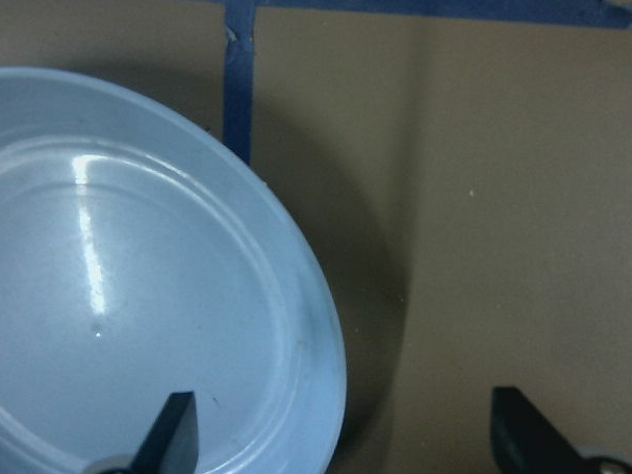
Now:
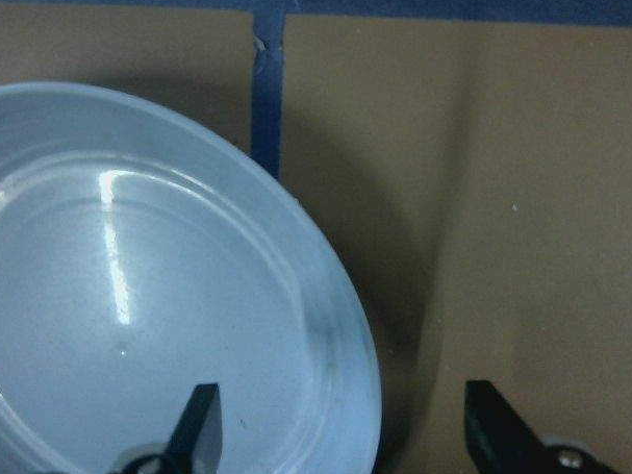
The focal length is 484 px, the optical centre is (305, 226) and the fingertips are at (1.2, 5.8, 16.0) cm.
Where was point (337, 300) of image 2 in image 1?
[306, 282]
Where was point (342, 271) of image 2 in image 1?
[310, 254]
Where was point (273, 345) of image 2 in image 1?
[245, 324]
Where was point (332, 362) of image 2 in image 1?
[301, 340]
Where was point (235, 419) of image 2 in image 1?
[209, 397]
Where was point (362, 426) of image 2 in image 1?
[329, 400]
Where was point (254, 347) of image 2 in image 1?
[227, 327]
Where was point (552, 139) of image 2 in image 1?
[505, 129]
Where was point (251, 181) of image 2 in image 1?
[223, 166]
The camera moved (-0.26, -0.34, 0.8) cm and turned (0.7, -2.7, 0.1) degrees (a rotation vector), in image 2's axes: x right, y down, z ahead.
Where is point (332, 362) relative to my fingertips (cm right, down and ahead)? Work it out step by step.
In image 1: (301, 340)
Lens distortion: small
With the camera's turn undone = (301, 340) rotated by (-0.7, 2.7, -0.1) degrees = (324, 346)
Shift in y = 346 - 362 = -16 px
Pixels from centre = 346 - 226 = 120 px
Depth = (focal length * move down - pixels from centre * move ahead) / shift = (484 * (-0.34) - 120 * 0.8) / (-16) = (-164.56 - 96) / (-16) = -260.56 / (-16) = 16.3 cm
Right of the camera = (x - centre x) * depth / focal length = (332 - 305) * 16.3 / 484 = 0.9 cm
Down from the camera = (y - centre y) * depth / focal length = (362 - 226) * 16.3 / 484 = 4.6 cm
Offset = (right, down, depth) - fingertips = (0.9, 4.6, 16.3) - (1.2, 5.8, 16.0) = (-0.3, -1.2, 0.3) cm
Is that point where the fingertips would close? maybe
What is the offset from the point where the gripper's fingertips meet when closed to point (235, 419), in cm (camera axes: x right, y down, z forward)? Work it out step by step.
In image 1: (209, 397)
Lens distortion: small
With the camera's turn undone = (209, 397) rotated by (-0.7, 2.7, -0.1) degrees = (232, 402)
Shift in y = 402 - 419 = -17 px
Pixels from centre = 402 - 226 = 176 px
Depth = (focal length * move down - pixels from centre * move ahead) / shift = (484 * (-0.34) - 176 * 0.8) / (-17) = (-164.56 - 140.8) / (-17) = -305.36 / (-17) = 18.0 cm
Right of the camera = (x - centre x) * depth / focal length = (235 - 305) * 18.0 / 484 = -2.6 cm
Down from the camera = (y - centre y) * depth / focal length = (419 - 226) * 18.0 / 484 = 7.2 cm
Offset = (right, down, depth) - fingertips = (-2.6, 7.2, 18.0) - (1.2, 5.8, 16.0) = (-3.8, 1.4, 2.0) cm
Is that point where the fingertips would close? no
